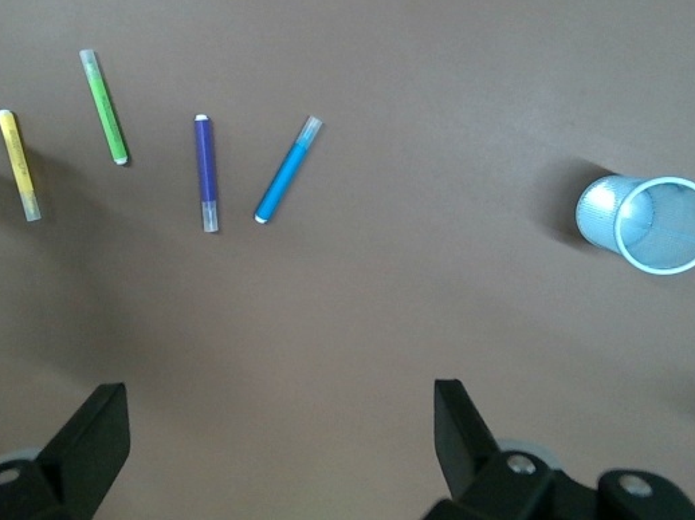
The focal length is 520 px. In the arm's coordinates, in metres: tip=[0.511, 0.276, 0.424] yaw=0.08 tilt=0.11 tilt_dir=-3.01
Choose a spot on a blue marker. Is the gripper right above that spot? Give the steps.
Blue marker: pixel (299, 150)
Spot straight below the gripper: (344, 207)
Offset right in the image ≈ -0.048 m
Offset up in the image ≈ 0.064 m
Image right, in the arm's axes = (cos(yaw), sin(yaw)) = (cos(0.08), sin(0.08)) = (0.997, 0.080)
Image up, in the arm's axes = (-sin(yaw), cos(yaw)) = (-0.080, 0.997)
Move = offset right × image right + offset up × image up = -0.048 × (0.997, 0.080) + 0.064 × (-0.080, 0.997) = (-0.053, 0.060) m
Target = tip + move = (0.511, 0.276) + (-0.053, 0.060) = (0.458, 0.336) m
Length of the move = √((-0.053)² + 0.060²) = 0.080 m
Lined up (within 0.02 m)? 0.080 ≥ 0.02, so no
